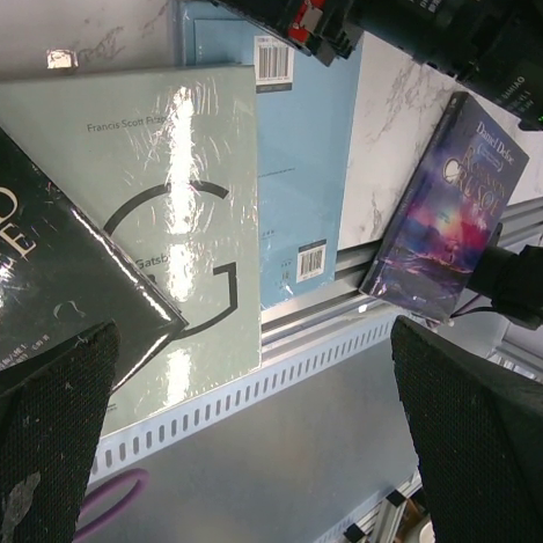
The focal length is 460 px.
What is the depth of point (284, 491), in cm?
54.2
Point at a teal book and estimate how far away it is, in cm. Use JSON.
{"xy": [306, 97], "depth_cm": 30.9}
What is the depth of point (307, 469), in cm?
55.8
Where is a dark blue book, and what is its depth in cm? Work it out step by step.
Pixel: (471, 167)
Edges: (403, 306), (494, 120)
Size in the image = sqrt((494 - 403)^2 + (306 - 120)^2) = 207 px
True size: about 21.4 cm
Distance = focal length * true size / size in the image = 460 * 21.4 / 207 = 47.6 cm
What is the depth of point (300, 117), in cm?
31.3
